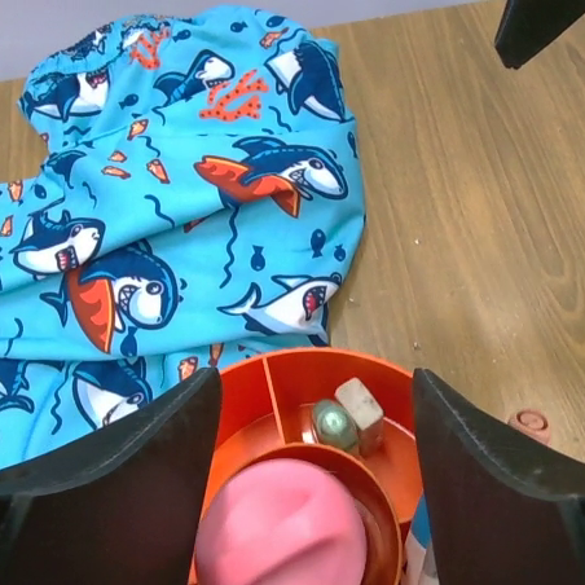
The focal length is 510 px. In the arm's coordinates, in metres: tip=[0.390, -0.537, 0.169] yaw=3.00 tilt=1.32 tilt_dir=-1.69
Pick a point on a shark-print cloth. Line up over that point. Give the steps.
Shark-print cloth: pixel (183, 233)
Going straight down, the gripper lands at: (335, 427)
Error right in the picture ≈ -0.094 m
Error up in the picture ≈ 0.126 m
Picture right, in the arm's axes = (cos(yaw), sin(yaw)) = (cos(3.00), sin(3.00)) = (-0.990, 0.141)
Picture up, in the arm's axes = (-sin(yaw), cos(yaw)) = (-0.141, -0.990)
Move = error right × picture right + error up × picture up = -0.094 × (-0.990, 0.141) + 0.126 × (-0.141, -0.990) = (0.075, -0.138) m
Target = tip + move = (0.390, -0.537) + (0.075, -0.138) = (0.465, -0.675) m
Distance to move = √(0.075² + (-0.138)²) = 0.157 m
Lined up before the move (within 0.02 m)? 0.157 ≥ 0.02, so no
